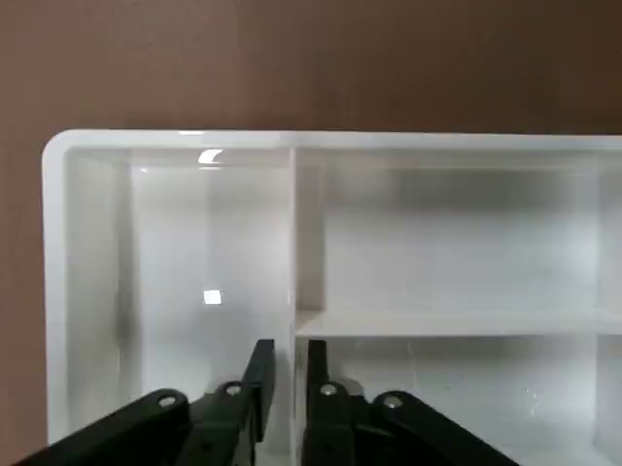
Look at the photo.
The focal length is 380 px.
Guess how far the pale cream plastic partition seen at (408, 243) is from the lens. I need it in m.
0.168
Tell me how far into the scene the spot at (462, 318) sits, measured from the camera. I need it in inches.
6.6
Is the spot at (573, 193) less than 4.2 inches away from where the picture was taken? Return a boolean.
false
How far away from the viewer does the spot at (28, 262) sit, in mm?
165
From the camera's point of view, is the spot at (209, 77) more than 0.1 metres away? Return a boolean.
true
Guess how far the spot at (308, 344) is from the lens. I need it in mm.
146
